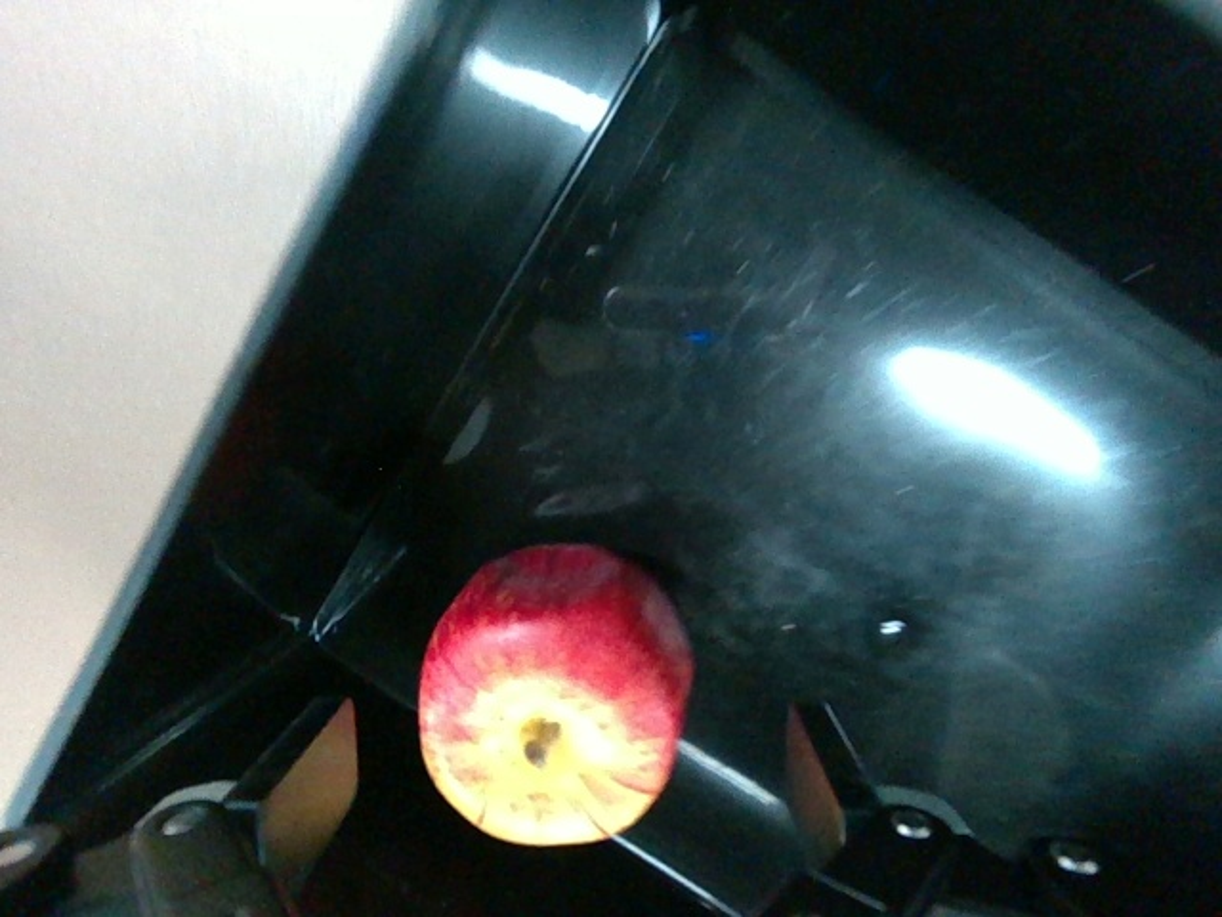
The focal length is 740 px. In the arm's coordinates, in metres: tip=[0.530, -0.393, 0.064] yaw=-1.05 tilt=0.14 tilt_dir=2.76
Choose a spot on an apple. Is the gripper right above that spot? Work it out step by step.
Apple: pixel (554, 690)
Spot straight below the gripper: (576, 727)
Gap right in the image ≈ -0.005 m
Gap up in the image ≈ 0.010 m
Image right, in the arm's axes = (cos(yaw), sin(yaw)) = (cos(-1.05), sin(-1.05)) = (0.498, -0.867)
Image up, in the arm's axes = (-sin(yaw), cos(yaw)) = (0.867, 0.498)
Move = gap right × image right + gap up × image up = -0.005 × (0.498, -0.867) + 0.010 × (0.867, 0.498) = (0.006, 0.009) m
Target = tip + move = (0.530, -0.393) + (0.006, 0.009) = (0.536, -0.384) m
Length of the move = √(0.006² + 0.009²) = 0.011 m
Lined up (within 0.02 m)? 0.011 < 0.02, so yes
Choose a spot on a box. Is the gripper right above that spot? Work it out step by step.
Box: pixel (860, 383)
Spot straight below the gripper: (576, 727)
Gap right in the image ≈ 0.074 m
Gap up in the image ≈ 0.075 m
Image right, in the arm's axes = (cos(yaw), sin(yaw)) = (cos(-1.05), sin(-1.05)) = (0.498, -0.867)
Image up, in the arm's axes = (-sin(yaw), cos(yaw)) = (0.867, 0.498)
Move = gap right × image right + gap up × image up = 0.074 × (0.498, -0.867) + 0.075 × (0.867, 0.498) = (0.102, -0.027) m
Target = tip + move = (0.530, -0.393) + (0.102, -0.027) = (0.632, -0.420) m
Length of the move = √(0.102² + (-0.027)²) = 0.106 m
Lined up (within 0.02 m)? 0.106 ≥ 0.02, so no
